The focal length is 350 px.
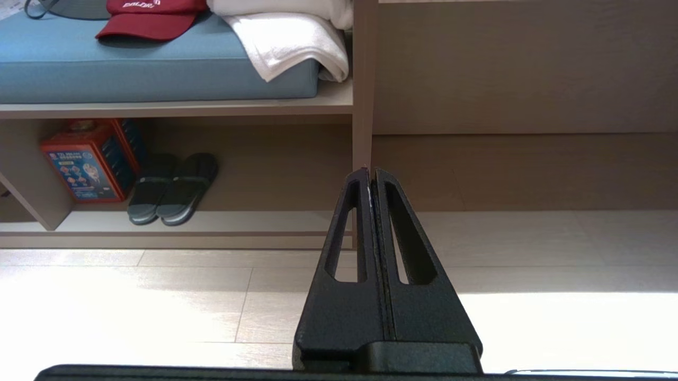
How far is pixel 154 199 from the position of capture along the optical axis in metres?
0.927

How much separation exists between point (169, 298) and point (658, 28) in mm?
1546

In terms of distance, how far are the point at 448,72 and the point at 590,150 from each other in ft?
1.878

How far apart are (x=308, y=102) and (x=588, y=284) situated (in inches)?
31.19

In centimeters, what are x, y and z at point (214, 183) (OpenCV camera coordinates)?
(-37.0, -2.3, 101.6)

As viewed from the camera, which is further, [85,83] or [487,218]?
[487,218]

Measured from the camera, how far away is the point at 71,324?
31.00 inches

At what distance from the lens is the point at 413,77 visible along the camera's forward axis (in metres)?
1.137

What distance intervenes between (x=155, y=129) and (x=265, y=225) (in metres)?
0.616

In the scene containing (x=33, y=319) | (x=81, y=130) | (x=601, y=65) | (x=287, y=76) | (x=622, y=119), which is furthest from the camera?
(x=622, y=119)

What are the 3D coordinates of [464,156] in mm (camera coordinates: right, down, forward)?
(424, -121, 1182)

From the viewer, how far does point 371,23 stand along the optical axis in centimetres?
53.3

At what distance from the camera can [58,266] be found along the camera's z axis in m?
0.902

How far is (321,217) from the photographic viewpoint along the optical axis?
0.911m

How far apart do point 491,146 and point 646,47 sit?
516 mm

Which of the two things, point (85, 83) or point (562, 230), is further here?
point (562, 230)

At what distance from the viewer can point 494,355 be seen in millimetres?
718

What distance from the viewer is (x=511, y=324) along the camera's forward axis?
0.766m

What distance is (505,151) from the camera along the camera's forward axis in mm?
1197

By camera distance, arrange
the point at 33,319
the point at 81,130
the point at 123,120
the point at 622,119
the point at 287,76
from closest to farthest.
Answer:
1. the point at 287,76
2. the point at 33,319
3. the point at 81,130
4. the point at 123,120
5. the point at 622,119

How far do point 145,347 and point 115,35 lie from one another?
64.5 centimetres

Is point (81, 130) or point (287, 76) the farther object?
point (81, 130)

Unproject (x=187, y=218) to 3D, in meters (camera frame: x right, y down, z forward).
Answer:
(-0.407, 0.072, 0.916)
